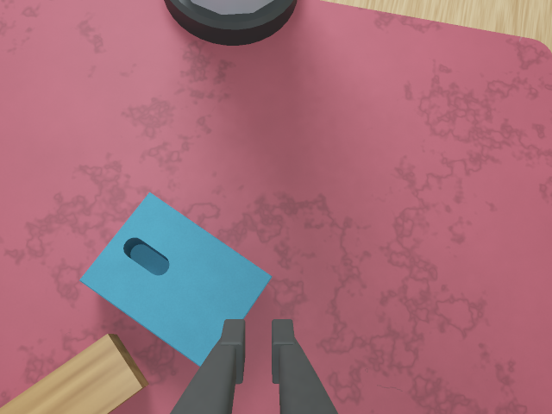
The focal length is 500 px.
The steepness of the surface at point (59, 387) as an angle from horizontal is 0°.
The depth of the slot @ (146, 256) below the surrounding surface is 1.8 cm.
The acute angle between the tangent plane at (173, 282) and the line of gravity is 90°.
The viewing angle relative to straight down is 16°.
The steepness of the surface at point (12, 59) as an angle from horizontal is 0°.
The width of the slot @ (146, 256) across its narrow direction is 1.0 cm.
